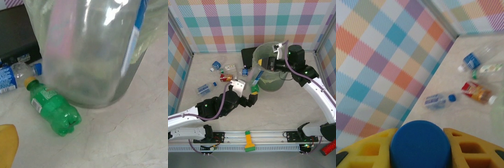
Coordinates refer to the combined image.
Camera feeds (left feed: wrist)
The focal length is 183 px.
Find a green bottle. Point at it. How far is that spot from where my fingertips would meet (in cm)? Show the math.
Where the fingertips would meet: pixel (109, 134), depth: about 9.3 cm
Green bottle: pixel (52, 105), depth: about 37.5 cm
Forward = object depth - fingertip depth = 37.5 - 9.3 = 28.2 cm
Right of the fingertips: about -11.5 cm
Down from the fingertips: about 4.8 cm
Straight-line distance = sqrt(forward^2 + right^2 + down^2) = sqrt(28.2^2 + (-11.5)^2 + 4.8^2) = 30.8 cm
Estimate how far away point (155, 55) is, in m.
0.604
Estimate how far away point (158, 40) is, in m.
0.663
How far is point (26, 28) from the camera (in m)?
0.508
